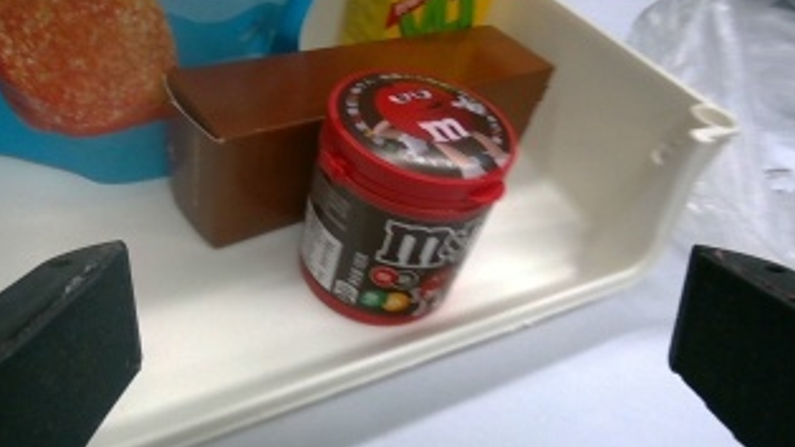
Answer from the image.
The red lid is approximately six centimetres in width.
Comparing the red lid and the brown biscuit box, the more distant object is the brown biscuit box.
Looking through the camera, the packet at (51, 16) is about eighteen centimetres away.
